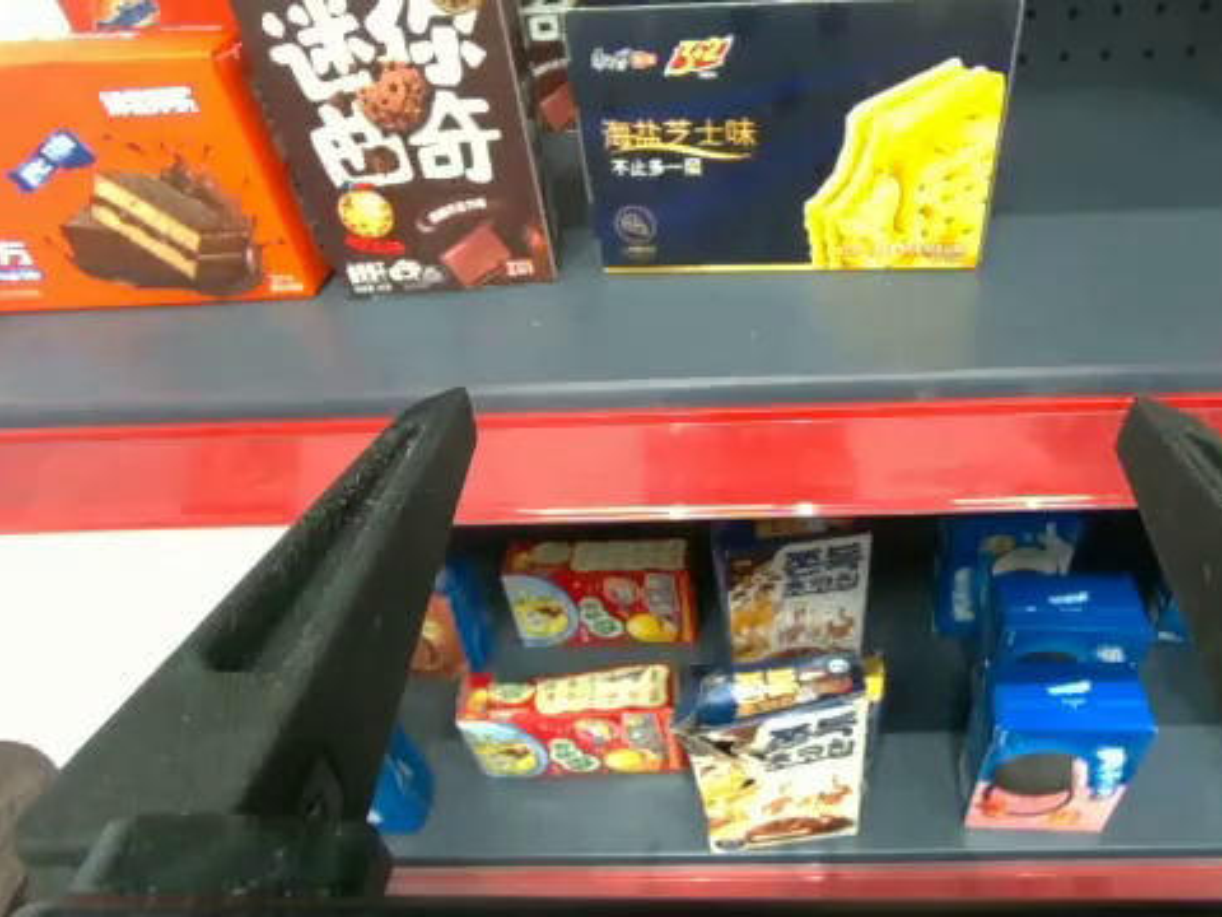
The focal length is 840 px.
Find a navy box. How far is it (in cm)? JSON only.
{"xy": [790, 123], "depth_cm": 31.5}
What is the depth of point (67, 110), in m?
0.308
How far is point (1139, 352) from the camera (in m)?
0.313
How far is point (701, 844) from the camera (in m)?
0.589
